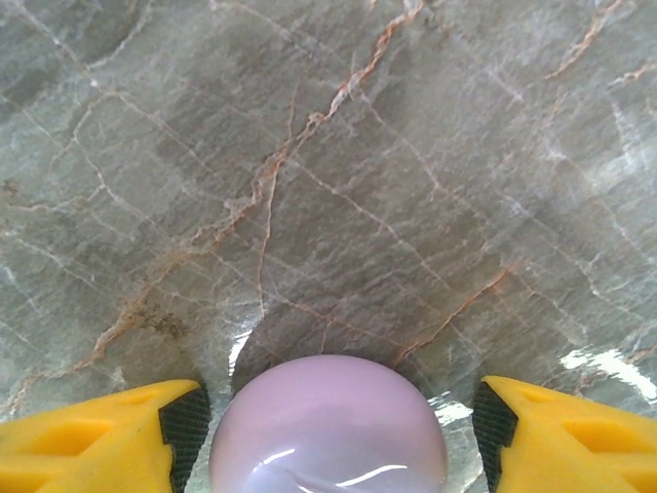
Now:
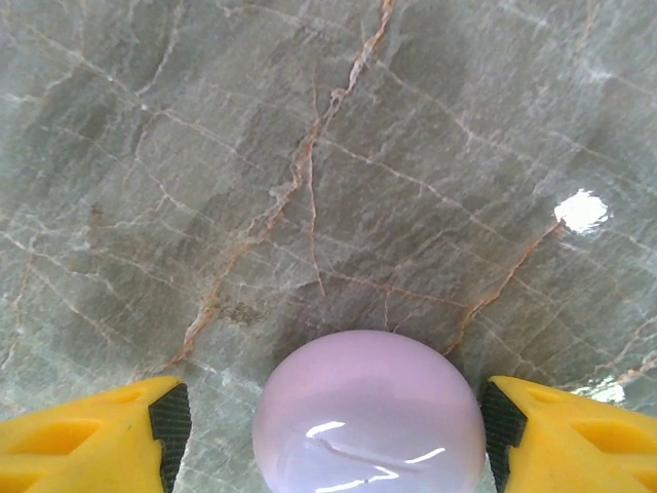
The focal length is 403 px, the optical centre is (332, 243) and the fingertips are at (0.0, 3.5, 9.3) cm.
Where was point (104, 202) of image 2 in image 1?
[21, 180]
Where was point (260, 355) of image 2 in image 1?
[181, 371]
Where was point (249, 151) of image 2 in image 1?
[210, 157]
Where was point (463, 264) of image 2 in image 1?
[406, 305]
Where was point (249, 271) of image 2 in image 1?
[186, 282]
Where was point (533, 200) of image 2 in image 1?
[480, 256]
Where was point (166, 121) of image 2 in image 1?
[119, 105]
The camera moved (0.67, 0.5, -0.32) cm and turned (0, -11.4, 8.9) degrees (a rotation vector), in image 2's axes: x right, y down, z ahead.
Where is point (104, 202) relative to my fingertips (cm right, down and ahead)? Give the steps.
Same point in image 1: (21, 180)
Lens distortion: small
With the camera's turn undone = (21, 180) rotated by (0, 11.4, -8.9) degrees = (128, 225)
Parallax in x = 128 - 104 = 24 px
Pixels from centre = 128 - 332 = -204 px
Depth = (focal length × move right - pixels from centre × move ahead) / parallax = (403 × 0.67 - (-204) × (-0.32)) / 24 = (270.01 - 65.28) / 24 = 204.73 / 24 = 8.5 cm
Right of the camera = (x - centre x) × depth / focal length = (104 - 332) × 8.5 / 403 = -4.8 cm
Down from the camera = (y - centre y) × depth / focal length = (202 - 243) × 8.5 / 403 = -0.9 cm
From the fingertips = (right, down, depth) - fingertips = (-4.8, -0.9, 8.5) - (0.0, 3.5, 9.3) = (-4.8, -4.4, -0.8) cm
Would closing now pinch that exact spot? no
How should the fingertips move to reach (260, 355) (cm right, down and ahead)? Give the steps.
Same point in image 1: (181, 371)
Lens distortion: small
With the camera's turn undone = (181, 371) rotated by (0, 11.4, -8.9) degrees = (287, 380)
Parallax in x = 287 - 260 = 27 px
Pixels from centre = 287 - 332 = -45 px
Depth = (focal length × move right - pixels from centre × move ahead) / parallax = (403 × 0.67 - (-45) × (-0.32)) / 27 = (270.01 - 14.4) / 27 = 255.61 / 27 = 9.5 cm
Right of the camera = (x - centre x) × depth / focal length = (260 - 332) × 9.5 / 403 = -1.7 cm
Down from the camera = (y - centre y) × depth / focal length = (355 - 243) × 9.5 / 403 = 2.6 cm
From the fingertips = (right, down, depth) - fingertips = (-1.7, 2.6, 9.5) - (0.0, 3.5, 9.3) = (-1.7, -0.9, 0.2) cm
Would closing now pinch that exact spot? maybe
